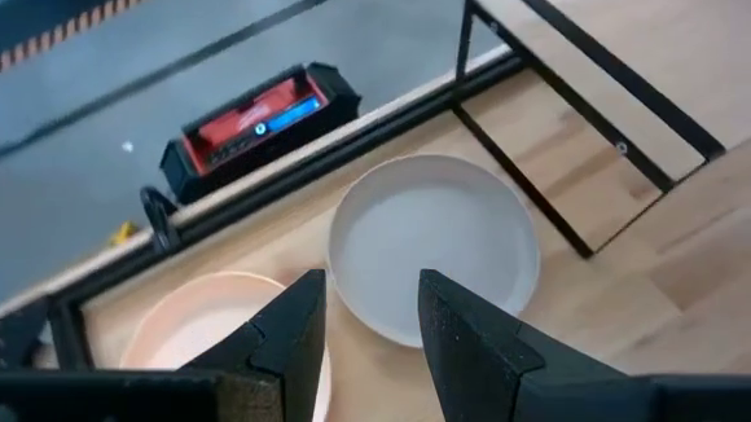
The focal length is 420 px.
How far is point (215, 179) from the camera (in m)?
1.05
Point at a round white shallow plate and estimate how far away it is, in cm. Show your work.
Location: (430, 214)
Edge pixels: (333, 278), (528, 212)
Apparent span = sqrt((528 - 333)^2 + (278 - 212)^2) = 206 px
True span ≈ 18.7 cm
Depth = focal length * true span / apparent span = 420 * 18.7 / 206 = 38.1 cm
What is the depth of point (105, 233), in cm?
148.3
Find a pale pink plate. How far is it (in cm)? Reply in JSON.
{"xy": [202, 311], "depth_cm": 39.6}
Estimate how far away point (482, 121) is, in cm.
44.8
